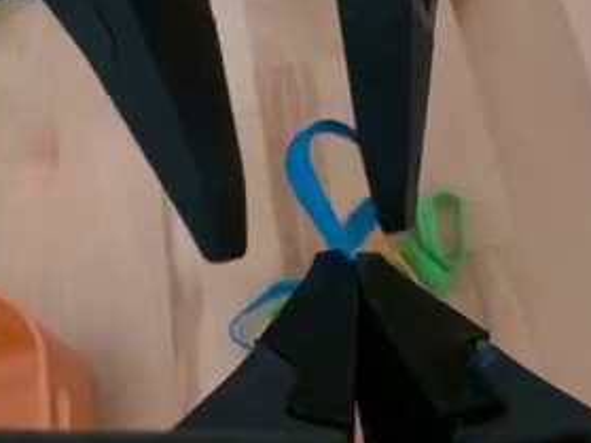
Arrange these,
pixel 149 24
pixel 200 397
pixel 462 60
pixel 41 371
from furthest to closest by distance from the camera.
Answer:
pixel 462 60 > pixel 200 397 > pixel 41 371 > pixel 149 24

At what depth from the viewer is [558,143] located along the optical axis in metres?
0.277

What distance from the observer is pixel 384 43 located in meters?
0.102

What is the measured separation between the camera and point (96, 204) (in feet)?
0.980

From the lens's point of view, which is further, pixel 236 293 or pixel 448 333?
pixel 236 293

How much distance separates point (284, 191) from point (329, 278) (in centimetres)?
19.4

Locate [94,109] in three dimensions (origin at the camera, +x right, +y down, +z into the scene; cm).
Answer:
(-9.4, -5.2, 31.5)

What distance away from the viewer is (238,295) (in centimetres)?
27.6

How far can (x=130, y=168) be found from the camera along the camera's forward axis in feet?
0.990

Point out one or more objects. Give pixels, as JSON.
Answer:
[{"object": "blue rubber band", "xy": [325, 189]}]

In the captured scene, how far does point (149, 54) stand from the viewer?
4.44 inches

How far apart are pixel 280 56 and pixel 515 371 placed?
258 mm

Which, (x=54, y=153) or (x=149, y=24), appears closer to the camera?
(x=149, y=24)

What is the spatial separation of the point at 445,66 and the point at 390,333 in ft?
0.780

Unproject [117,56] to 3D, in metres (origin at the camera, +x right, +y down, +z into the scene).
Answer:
(-0.030, -0.028, 0.114)

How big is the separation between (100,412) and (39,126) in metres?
0.135

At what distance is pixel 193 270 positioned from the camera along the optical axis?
0.926 feet

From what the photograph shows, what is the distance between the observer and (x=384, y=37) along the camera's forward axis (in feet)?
0.335
